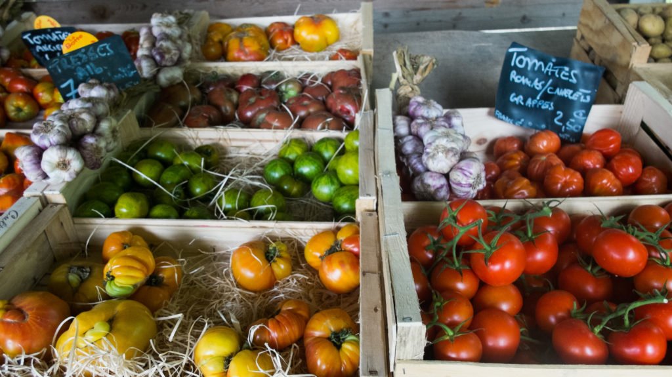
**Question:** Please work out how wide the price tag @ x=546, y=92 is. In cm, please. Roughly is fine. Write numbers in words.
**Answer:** Sixteen centimetres.

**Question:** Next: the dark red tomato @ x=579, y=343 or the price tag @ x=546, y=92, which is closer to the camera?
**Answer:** The dark red tomato.

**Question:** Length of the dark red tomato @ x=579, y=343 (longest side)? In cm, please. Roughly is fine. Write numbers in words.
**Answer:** Seven centimetres.

